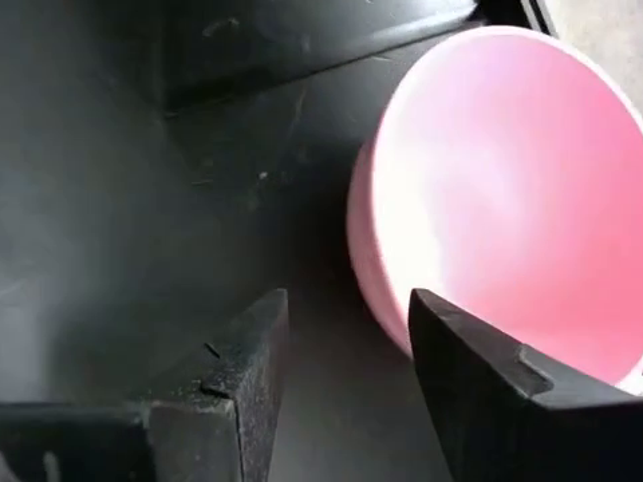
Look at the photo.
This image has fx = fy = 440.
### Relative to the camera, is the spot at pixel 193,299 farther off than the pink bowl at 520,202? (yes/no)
No

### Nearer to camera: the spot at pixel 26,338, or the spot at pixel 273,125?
spot at pixel 26,338

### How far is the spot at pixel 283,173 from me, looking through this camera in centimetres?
20.8

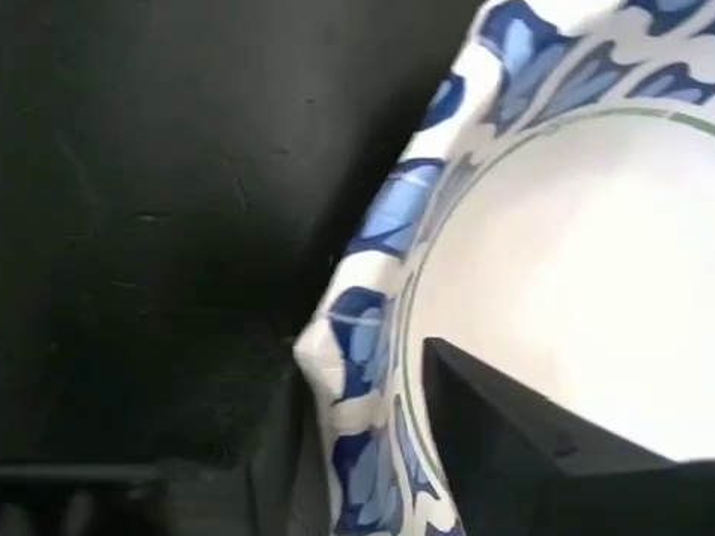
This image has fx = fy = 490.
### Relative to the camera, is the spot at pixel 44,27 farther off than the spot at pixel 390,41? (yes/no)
No

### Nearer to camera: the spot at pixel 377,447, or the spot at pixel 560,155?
spot at pixel 377,447

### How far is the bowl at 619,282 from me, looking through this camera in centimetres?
13.1

